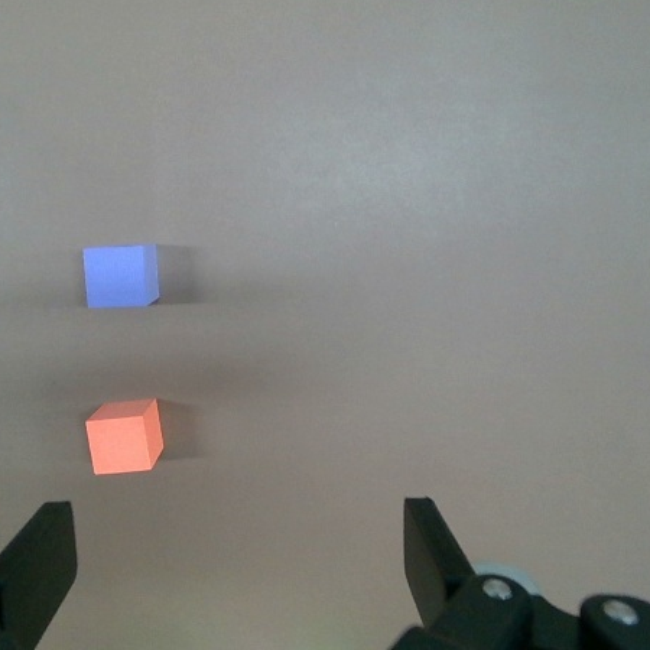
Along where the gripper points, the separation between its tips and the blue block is 402 millimetres.
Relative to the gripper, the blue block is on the left.
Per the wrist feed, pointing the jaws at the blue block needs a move up.
